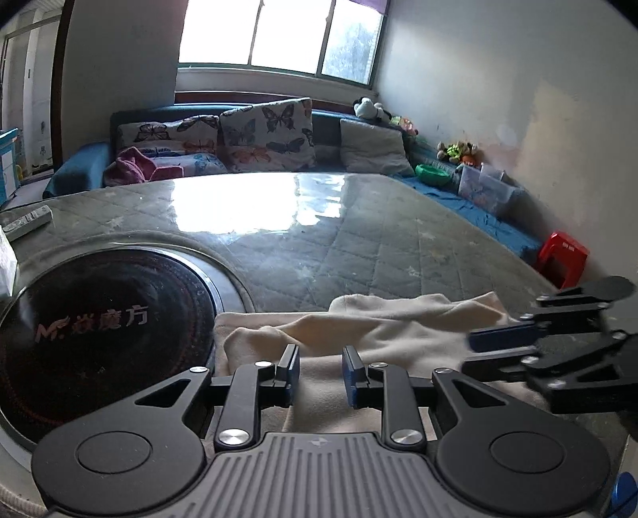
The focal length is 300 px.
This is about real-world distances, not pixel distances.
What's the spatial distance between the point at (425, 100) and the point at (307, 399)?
286.1 centimetres
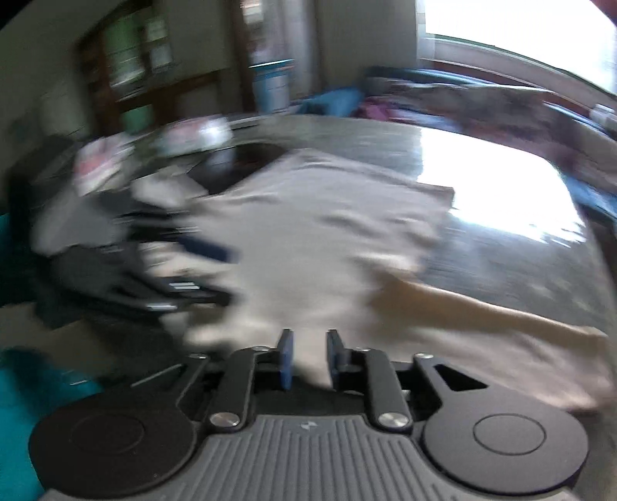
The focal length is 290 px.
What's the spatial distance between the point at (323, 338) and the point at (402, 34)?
215.8 centimetres
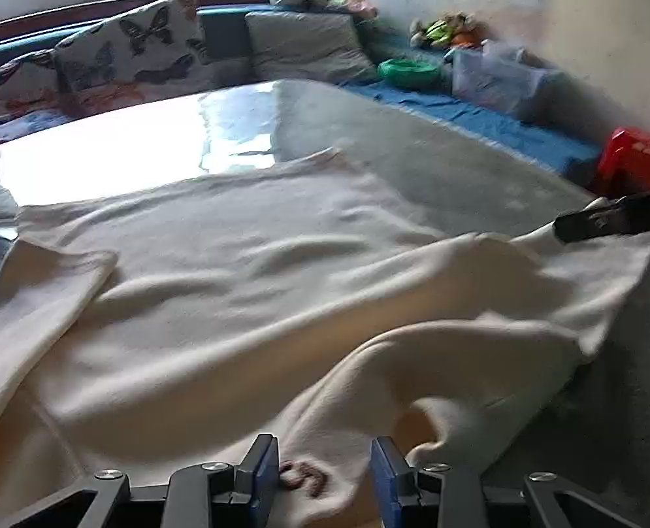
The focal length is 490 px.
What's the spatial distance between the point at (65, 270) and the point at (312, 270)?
15.0 centimetres
